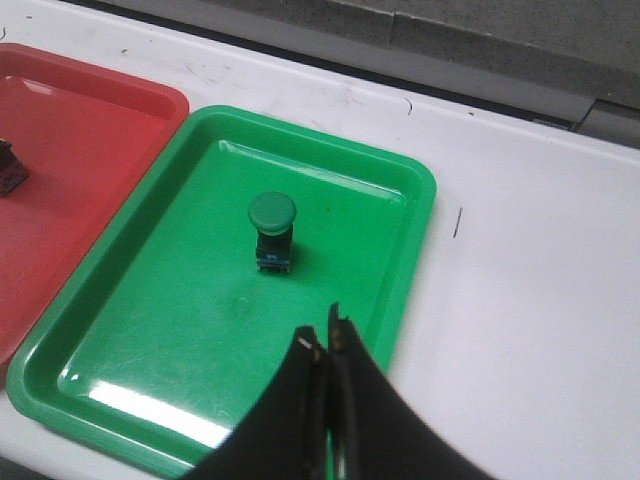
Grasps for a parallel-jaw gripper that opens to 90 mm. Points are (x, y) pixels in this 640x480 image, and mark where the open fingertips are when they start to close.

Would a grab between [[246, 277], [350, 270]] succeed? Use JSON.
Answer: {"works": false, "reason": "misses"}

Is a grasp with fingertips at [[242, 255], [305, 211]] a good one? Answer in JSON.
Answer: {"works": true}

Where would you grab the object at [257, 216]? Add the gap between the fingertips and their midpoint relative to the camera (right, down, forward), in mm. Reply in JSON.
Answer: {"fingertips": [[236, 232], [307, 229]], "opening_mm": 59, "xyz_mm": [-37, 2, 408]}

